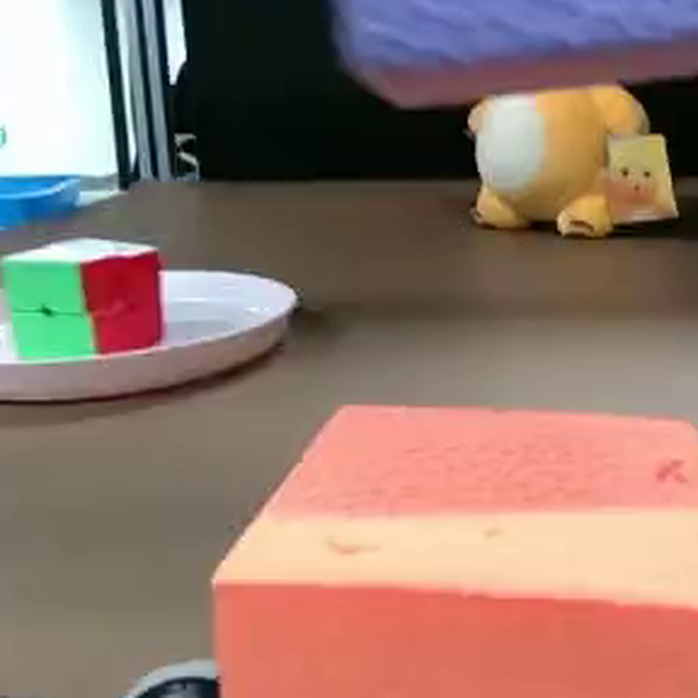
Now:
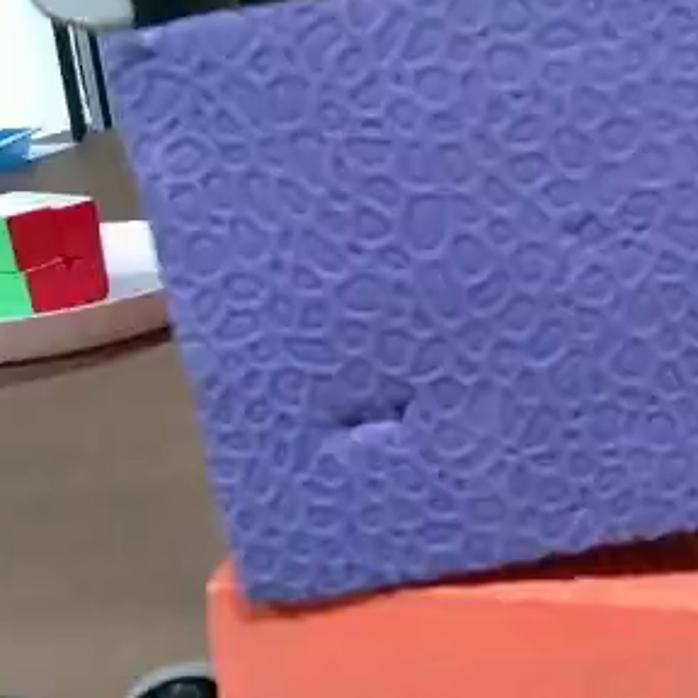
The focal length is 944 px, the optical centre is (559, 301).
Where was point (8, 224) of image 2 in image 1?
[81, 269]
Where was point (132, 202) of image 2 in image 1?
[185, 248]
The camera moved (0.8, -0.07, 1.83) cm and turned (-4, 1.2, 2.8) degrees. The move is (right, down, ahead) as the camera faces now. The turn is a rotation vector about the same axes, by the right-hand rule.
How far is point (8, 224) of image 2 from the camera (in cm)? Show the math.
Same point in image 1: (81, 269)
Lens distortion: small
Without the rotation = (81, 269) rotated by (4, -1.2, -2.8) degrees = (51, 226)
Disparity in x = 51 - 8 = 43 px
Pixels from centre = 51 - 559 = -508 px
Depth = (focal length × move right - pixels from centre × move ahead) / disparity = (944 × 0.8 - (-508) × 1.83) / 43 = (755.2 - (-929.64)) / 43 = 1684.84 / 43 = 39.2 cm
